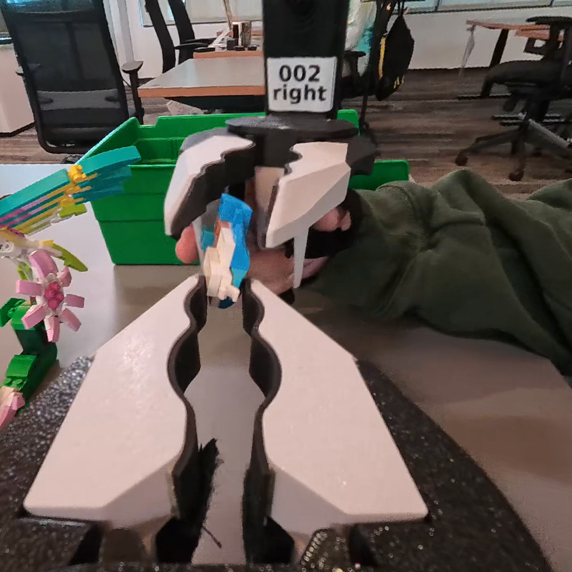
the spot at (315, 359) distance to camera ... 9.7 centimetres
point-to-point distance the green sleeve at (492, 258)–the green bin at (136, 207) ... 28.4 centimetres
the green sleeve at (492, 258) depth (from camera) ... 29.7 centimetres
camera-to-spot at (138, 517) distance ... 6.0 centimetres
